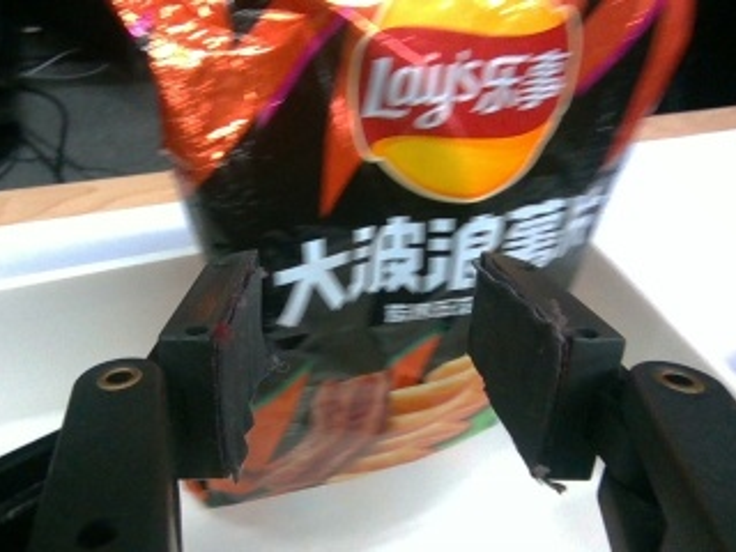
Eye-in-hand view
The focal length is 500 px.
(1) what's the real distance the surface at (585, 231) to the surface at (19, 341)
[centimeters] Just the number.
Solution: 21.4
(2) I need the depth offset of the surface at (585, 231) relative to the surface at (330, 288), please. [centimeters] Just the number.
Solution: 3.3
(3) I'm checking: the surface at (19, 341) further than 30 centimeters from the camera? Reply YES or NO.
Solution: NO
(4) Give me the range from the camera to the surface at (557, 392). [centimeters] Just the number.
Solution: 8.0
(5) What distance is there between the surface at (562, 343) and the surface at (330, 288)? [centimeters] Just the number.
Solution: 7.4
(6) What distance is the surface at (562, 343) from the camera at? [centimeters] Just the number.
Solution: 7.9
(7) what is distance of the surface at (74, 178) to the camera
[centimeters] Just the number.
Solution: 134.0
(8) Tell me the distance from the viewpoint to the surface at (231, 125). [centimeters] Just the number.
Solution: 11.4
